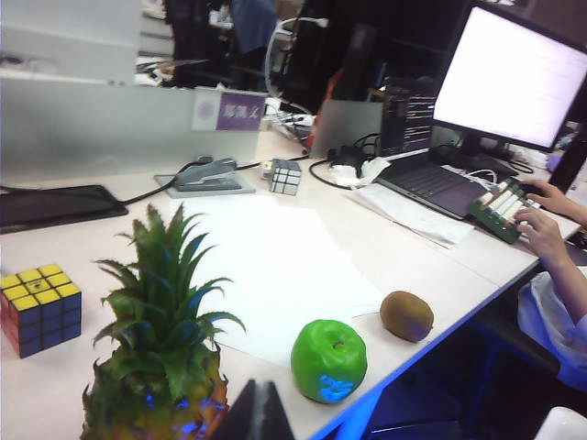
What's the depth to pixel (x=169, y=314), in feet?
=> 0.9 ft
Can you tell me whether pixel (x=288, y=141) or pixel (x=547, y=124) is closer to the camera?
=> Pixel (x=288, y=141)
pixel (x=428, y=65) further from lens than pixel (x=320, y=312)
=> Yes
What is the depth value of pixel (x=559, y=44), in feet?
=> 4.5 ft
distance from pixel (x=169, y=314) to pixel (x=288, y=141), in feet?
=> 3.4 ft
